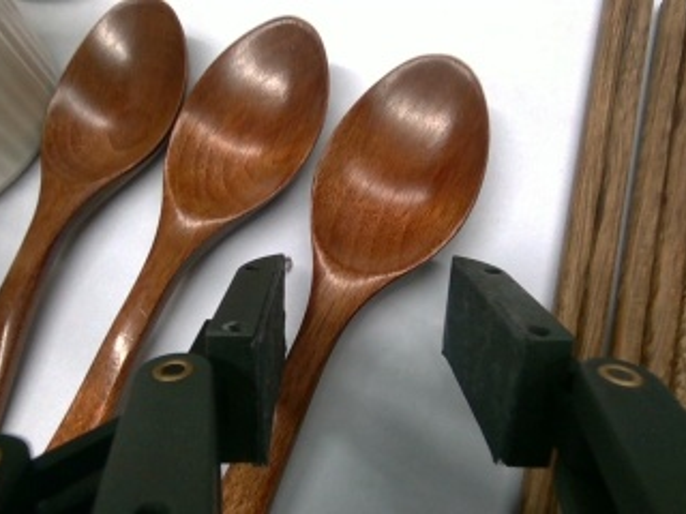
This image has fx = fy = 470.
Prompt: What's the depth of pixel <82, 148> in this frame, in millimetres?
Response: Estimated at 137 millimetres.

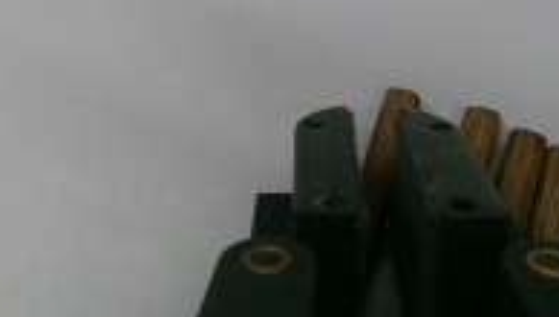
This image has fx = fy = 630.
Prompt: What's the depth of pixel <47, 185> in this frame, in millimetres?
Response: Estimated at 119 millimetres.

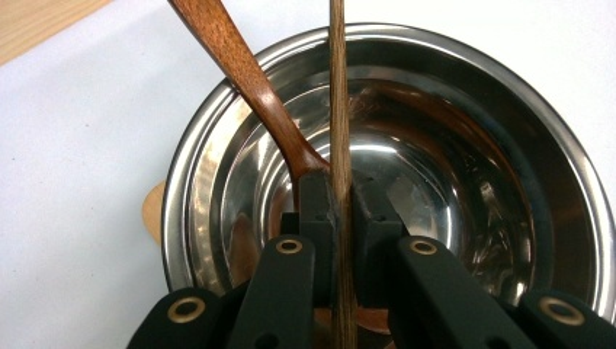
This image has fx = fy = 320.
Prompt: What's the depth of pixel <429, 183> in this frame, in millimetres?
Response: Estimated at 141 millimetres.

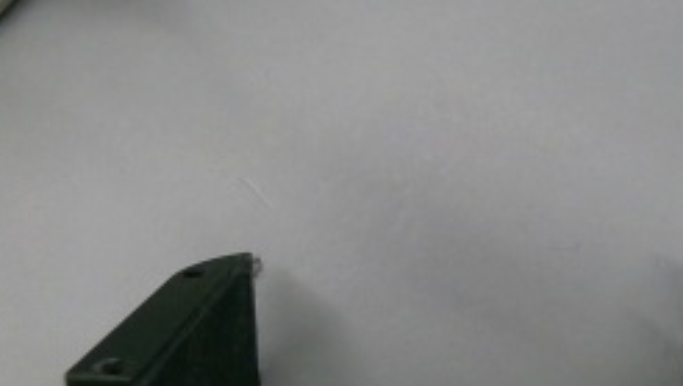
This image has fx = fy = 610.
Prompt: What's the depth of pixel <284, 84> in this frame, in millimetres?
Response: Estimated at 141 millimetres.

